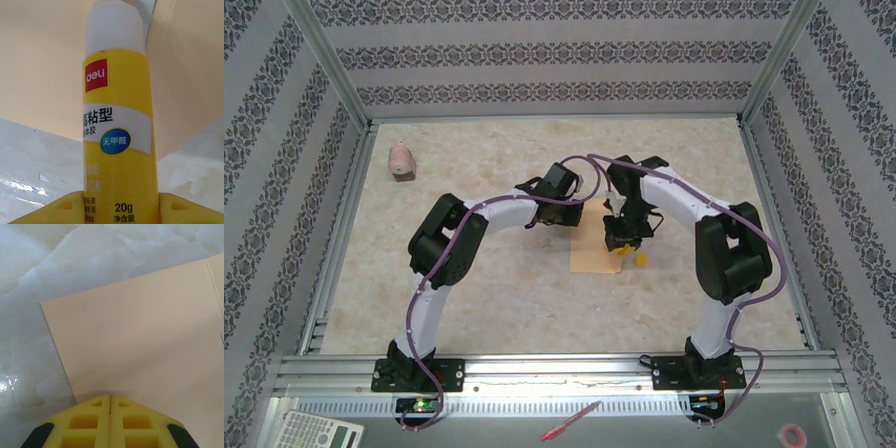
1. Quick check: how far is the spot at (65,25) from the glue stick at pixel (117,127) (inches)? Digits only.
2.5
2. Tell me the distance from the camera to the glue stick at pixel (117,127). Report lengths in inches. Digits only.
3.1
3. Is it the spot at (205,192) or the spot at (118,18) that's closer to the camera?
spot at (118,18)
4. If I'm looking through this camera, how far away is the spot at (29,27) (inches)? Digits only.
4.8
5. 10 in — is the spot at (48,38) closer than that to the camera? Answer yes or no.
Yes
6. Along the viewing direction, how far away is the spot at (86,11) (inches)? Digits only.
4.3
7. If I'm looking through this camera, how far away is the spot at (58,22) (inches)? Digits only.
4.6
